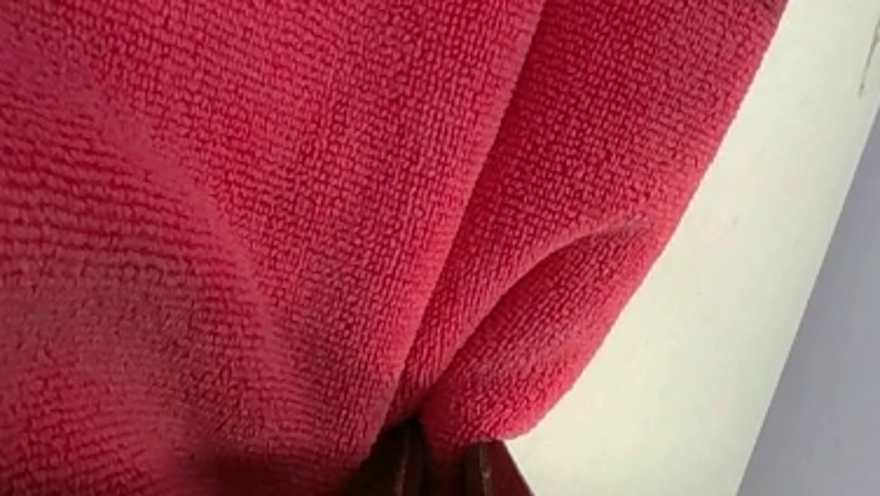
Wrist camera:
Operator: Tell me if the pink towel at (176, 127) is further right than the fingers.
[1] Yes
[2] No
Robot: [2]
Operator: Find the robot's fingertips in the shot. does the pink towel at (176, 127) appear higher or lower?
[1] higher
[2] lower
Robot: [1]
